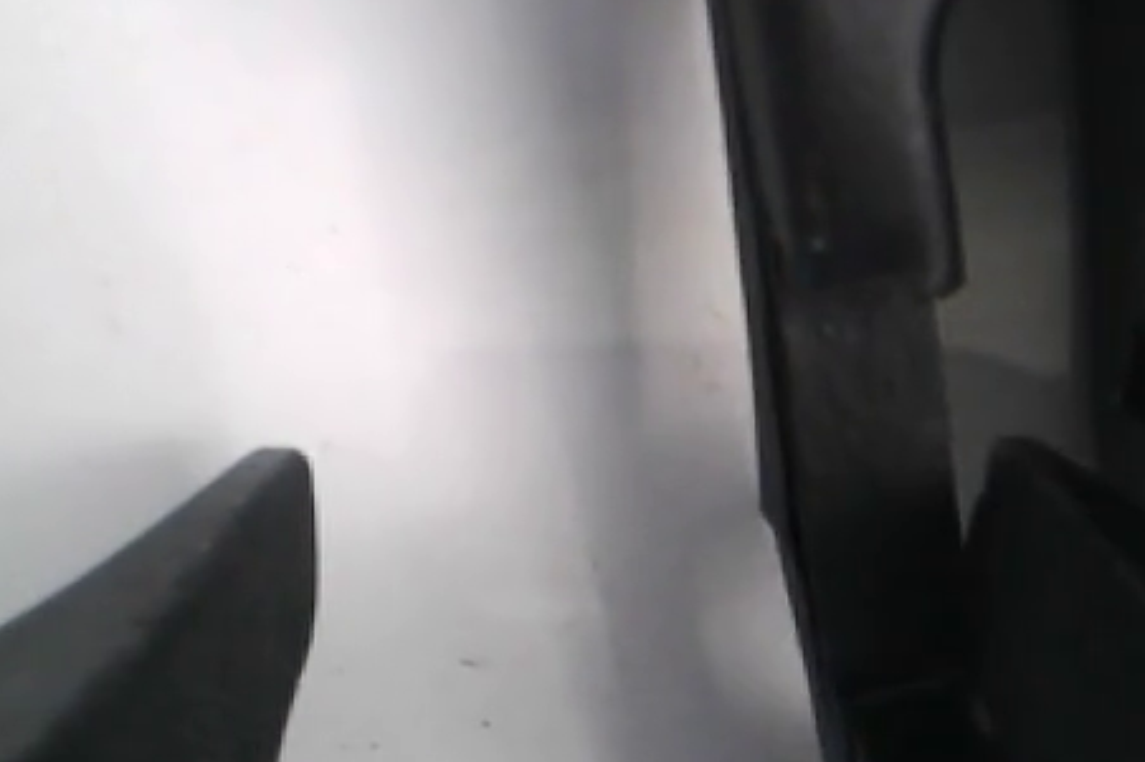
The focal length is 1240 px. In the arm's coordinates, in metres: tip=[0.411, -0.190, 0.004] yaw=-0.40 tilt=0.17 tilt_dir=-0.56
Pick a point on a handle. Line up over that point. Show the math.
Handle: at (854, 439)
Spot straight below the gripper: (612, 449)
Error right in the picture ≈ 0.017 m
Error up in the picture ≈ 0.020 m
Picture right, in the arm's axes = (cos(yaw), sin(yaw)) = (cos(-0.40), sin(-0.40)) = (0.921, -0.389)
Picture up, in the arm's axes = (-sin(yaw), cos(yaw)) = (0.389, 0.921)
Move = error right × picture right + error up × picture up = 0.017 × (0.921, -0.389) + 0.020 × (0.389, 0.921) = (0.023, 0.012) m
Target = tip + move = (0.411, -0.190) + (0.023, 0.012) = (0.434, -0.178) m
Length of the move = √(0.023² + 0.012²) = 0.026 m
Lined up before moving (within 0.02 m)? 0.026 ≥ 0.02, so no
